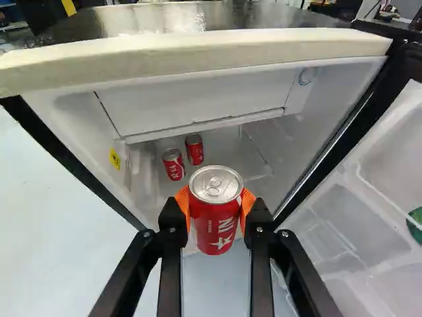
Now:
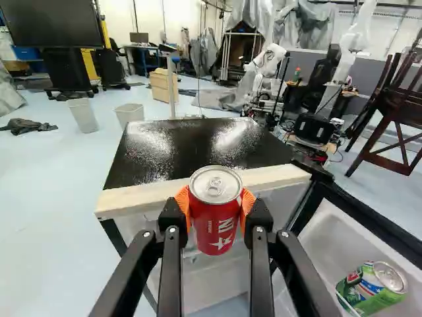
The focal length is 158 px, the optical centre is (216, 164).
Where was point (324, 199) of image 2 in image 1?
[410, 81]
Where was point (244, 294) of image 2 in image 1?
hidden
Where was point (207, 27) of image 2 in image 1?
out of view
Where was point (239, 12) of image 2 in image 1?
out of view
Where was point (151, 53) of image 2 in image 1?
out of view
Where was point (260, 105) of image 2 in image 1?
hidden
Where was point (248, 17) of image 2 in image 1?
out of view
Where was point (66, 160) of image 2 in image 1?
hidden
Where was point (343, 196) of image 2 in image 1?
out of view
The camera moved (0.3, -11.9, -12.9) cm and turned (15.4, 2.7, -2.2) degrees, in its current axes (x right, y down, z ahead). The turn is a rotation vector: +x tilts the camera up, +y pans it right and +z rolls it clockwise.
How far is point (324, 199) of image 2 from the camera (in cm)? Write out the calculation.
Match in image 1: (410, 81)
Lens distortion: too large to triangulate
Estimated depth ≈ 35.4 cm
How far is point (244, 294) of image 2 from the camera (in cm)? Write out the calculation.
Match in image 1: hidden, so can't triangulate
Estimated depth ≈ 81.6 cm
